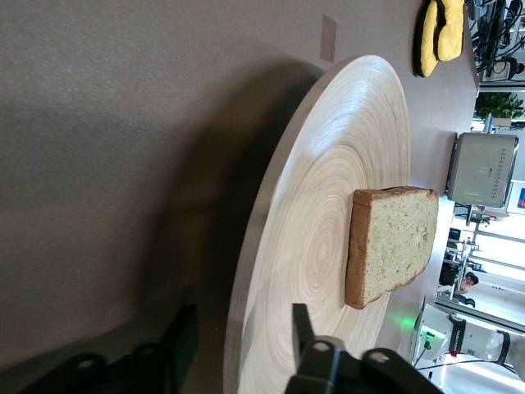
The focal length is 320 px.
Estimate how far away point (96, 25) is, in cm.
10.2
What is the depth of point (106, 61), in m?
0.106
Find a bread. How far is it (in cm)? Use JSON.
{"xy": [392, 226], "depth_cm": 30.7}
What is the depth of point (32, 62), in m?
0.090
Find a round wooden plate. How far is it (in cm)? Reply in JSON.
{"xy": [345, 141], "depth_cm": 24.2}
